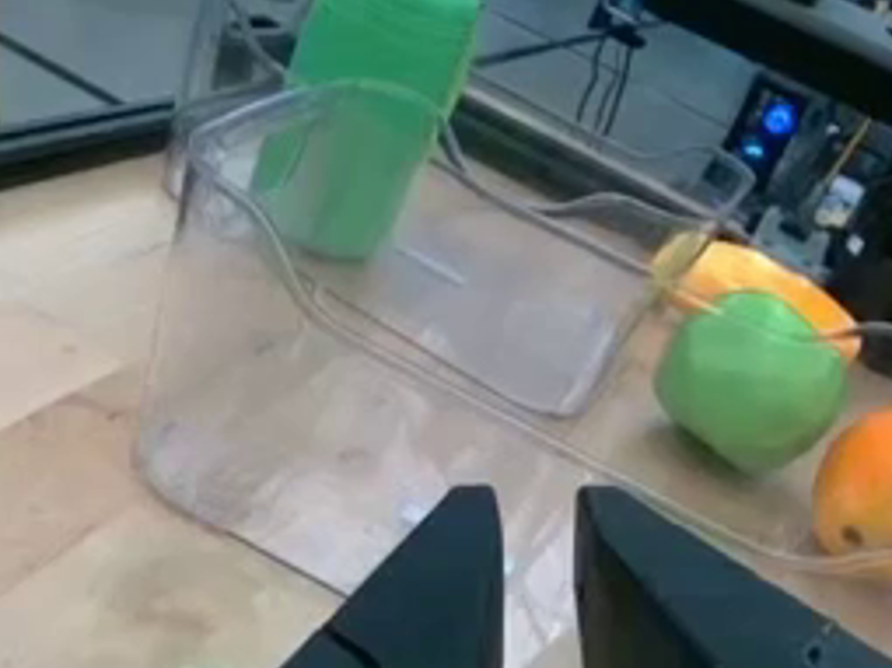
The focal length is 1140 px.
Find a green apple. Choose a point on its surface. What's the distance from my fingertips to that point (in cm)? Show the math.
Where the fingertips would meet: pixel (534, 525), depth ≈ 11.0 cm
Green apple: pixel (750, 382), depth ≈ 47.8 cm
Ahead = object depth − fingertip depth = 47.8 − 11.0 = 36.8 cm
Right of the fingertips ≈ 12.5 cm
Down from the fingertips ≈ 0.5 cm
Distance = √(ahead² + right² + down²) = √(36.8² + 12.5² + 0.5²) = 38.9 cm
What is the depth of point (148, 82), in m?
2.948
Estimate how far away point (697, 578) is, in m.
0.084
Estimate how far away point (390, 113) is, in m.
0.492
